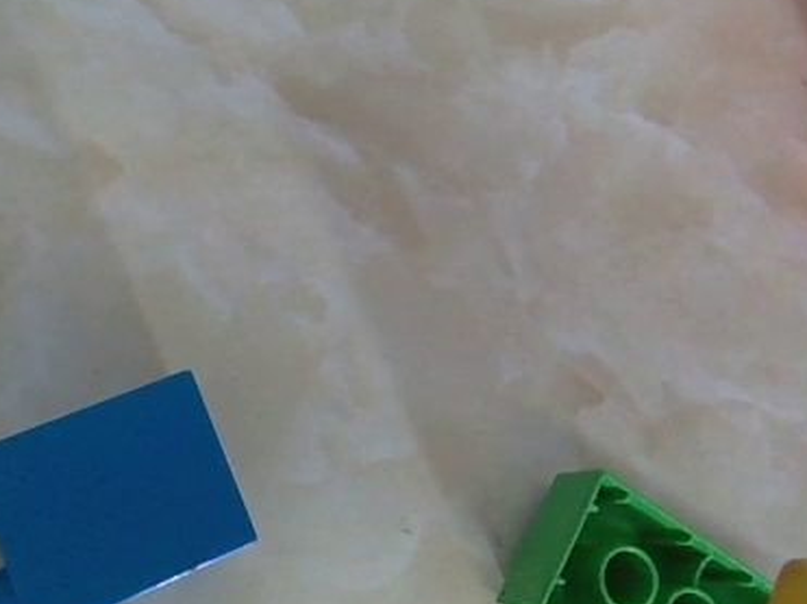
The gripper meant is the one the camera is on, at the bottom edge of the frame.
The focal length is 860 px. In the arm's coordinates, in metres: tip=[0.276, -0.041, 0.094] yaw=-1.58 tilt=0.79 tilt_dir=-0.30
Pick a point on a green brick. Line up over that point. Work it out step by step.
Green brick: at (653, 596)
Spot straight below the gripper: (220, 573)
Offset right in the picture ~ 0.082 m
Offset up in the picture ~ -0.003 m
Picture right, in the arm's axes = (cos(yaw), sin(yaw)) = (cos(-1.58), sin(-1.58)) = (-0.009, -1.000)
Picture up, in the arm's axes = (-sin(yaw), cos(yaw)) = (1.000, -0.009)
Move = offset right * picture right + offset up * picture up = 0.082 * (-0.009, -1.000) + (-0.003) * (1.000, -0.009) = (-0.004, -0.082) m
Target = tip + move = (0.276, -0.041) + (-0.004, -0.082) = (0.272, -0.123) m
Distance to move = sqrt((-0.004)**2 + (-0.082)**2) = 0.082 m
Lined up before the move (within 0.02 m)? 0.082 >= 0.02, so no
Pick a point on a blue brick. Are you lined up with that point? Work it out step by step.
Blue brick: at (105, 502)
Spot straight below the gripper: (220, 573)
Offset right in the picture ~ -0.025 m
Offset up in the picture ~ 0.012 m
Picture right, in the arm's axes = (cos(yaw), sin(yaw)) = (cos(-1.58), sin(-1.58)) = (-0.009, -1.000)
Picture up, in the arm's axes = (-sin(yaw), cos(yaw)) = (1.000, -0.009)
Move = offset right * picture right + offset up * picture up = -0.025 * (-0.009, -1.000) + 0.012 * (1.000, -0.009) = (0.012, 0.025) m
Target = tip + move = (0.276, -0.041) + (0.012, 0.025) = (0.288, -0.016) m
Distance to move = sqrt(0.012**2 + 0.025**2) = 0.028 m
Lined up (within 0.02 m)? 0.028 >= 0.02, so no
